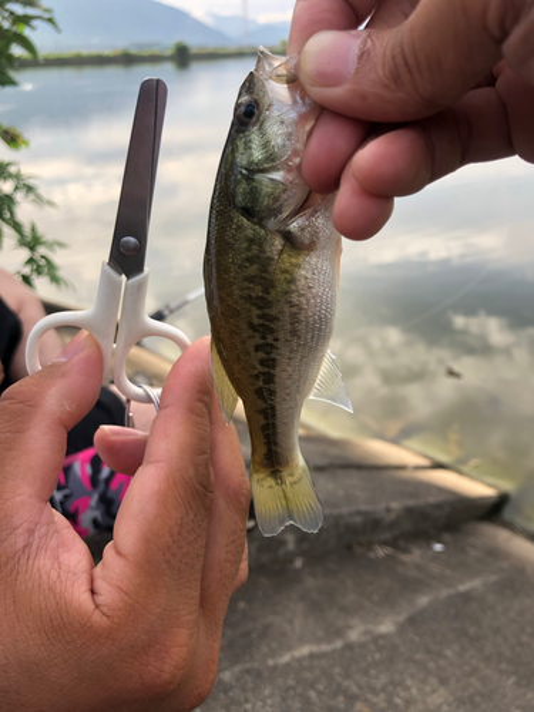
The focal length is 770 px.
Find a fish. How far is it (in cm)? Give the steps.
Location: (272, 291)
Endpoints: (264, 51), (281, 530)
Apparent span = √((281 − 264)² + (530 − 51)²) = 479 px
Real span ≈ 13.9 cm
Distance from the camera = focal length × real span ÷ apparent span = 770 × 13.9 ÷ 479 = 22.3 cm
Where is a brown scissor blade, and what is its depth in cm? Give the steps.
Location: (138, 180)
Endpoints: (126, 275), (154, 80)
Apparent span = √((154 − 126)² + (275 − 80)²) = 197 px
Real span ≈ 6.4 cm
Distance from the camera = focal length × real span ÷ apparent span = 770 × 6.4 ÷ 197 = 25.0 cm
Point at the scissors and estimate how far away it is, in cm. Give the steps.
Location: (126, 258)
Endpoints: (106, 375), (157, 81)
Apparent span = √((157 − 106)² + (375 − 81)²) = 298 px
Real span ≈ 9.8 cm
Distance from the camera = focal length × real span ÷ apparent span = 770 × 9.8 ÷ 298 = 25.3 cm
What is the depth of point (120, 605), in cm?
22.6
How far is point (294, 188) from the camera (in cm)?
22.4
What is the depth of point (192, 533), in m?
0.241
